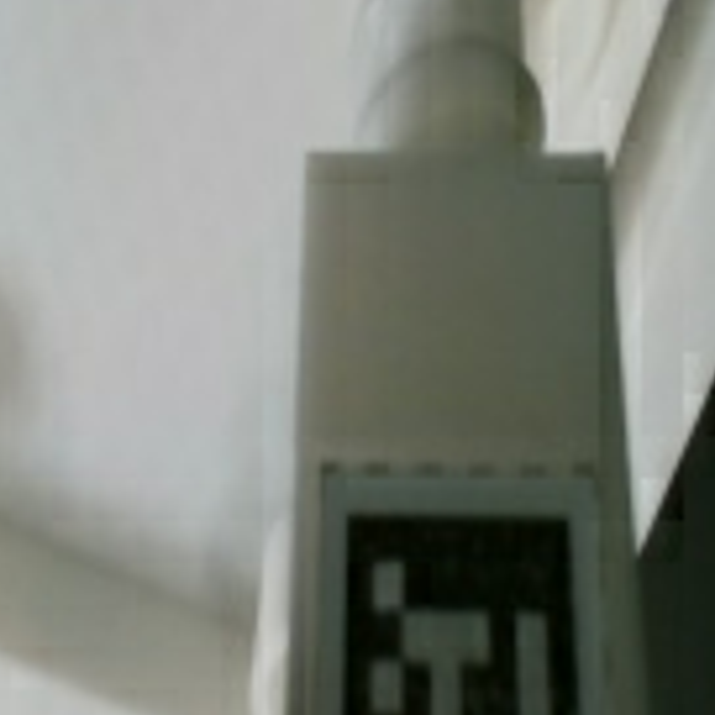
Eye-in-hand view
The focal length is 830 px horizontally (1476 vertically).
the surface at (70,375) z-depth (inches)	8.1
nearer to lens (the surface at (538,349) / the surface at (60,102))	surface at (538,349)
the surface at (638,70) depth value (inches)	6.4
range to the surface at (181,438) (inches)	8.3
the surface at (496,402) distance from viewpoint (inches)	2.7
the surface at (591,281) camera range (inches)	2.8
